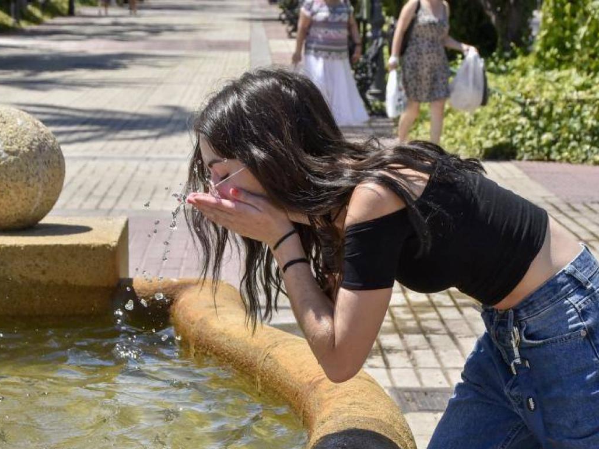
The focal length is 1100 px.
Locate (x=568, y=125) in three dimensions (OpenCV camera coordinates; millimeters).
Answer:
(2643, -978, 10788)

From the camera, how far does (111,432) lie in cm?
379

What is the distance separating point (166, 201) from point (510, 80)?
509 centimetres

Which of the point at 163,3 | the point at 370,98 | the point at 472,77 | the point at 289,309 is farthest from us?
the point at 163,3

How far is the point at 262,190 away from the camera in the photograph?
105 inches

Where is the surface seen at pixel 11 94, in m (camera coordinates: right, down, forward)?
(-4.32, -1.95, 16.57)

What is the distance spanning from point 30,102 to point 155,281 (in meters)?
11.3

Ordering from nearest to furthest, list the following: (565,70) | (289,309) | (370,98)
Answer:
(289,309)
(565,70)
(370,98)

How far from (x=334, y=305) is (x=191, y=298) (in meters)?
2.20

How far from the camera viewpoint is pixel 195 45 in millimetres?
28714

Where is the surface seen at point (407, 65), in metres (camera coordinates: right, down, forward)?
(1.01, -1.48, 10.23)

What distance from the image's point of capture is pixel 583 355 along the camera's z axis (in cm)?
249

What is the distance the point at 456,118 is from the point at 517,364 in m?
9.65

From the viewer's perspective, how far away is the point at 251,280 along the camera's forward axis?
2.94m

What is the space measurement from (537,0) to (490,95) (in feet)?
19.6

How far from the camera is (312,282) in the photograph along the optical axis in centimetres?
264

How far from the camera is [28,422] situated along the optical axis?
12.7ft

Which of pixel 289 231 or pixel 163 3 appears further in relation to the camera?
pixel 163 3

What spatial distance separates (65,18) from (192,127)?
4058 cm

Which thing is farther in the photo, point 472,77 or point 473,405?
point 472,77

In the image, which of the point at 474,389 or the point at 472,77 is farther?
the point at 472,77

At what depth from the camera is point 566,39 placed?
12.5 m

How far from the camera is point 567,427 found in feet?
8.25
